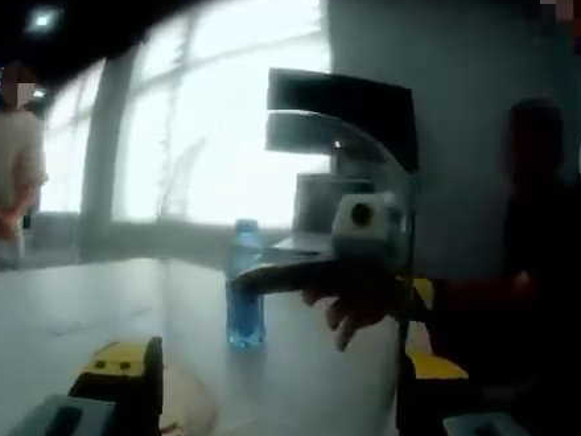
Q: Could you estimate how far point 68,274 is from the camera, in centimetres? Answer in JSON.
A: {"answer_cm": 79.7}
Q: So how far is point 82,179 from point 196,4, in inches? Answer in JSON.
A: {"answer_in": 79.2}
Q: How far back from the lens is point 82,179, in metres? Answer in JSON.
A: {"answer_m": 2.248}
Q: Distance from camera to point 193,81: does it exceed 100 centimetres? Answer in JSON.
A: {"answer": true}
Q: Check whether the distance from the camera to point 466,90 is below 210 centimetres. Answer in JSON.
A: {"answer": true}
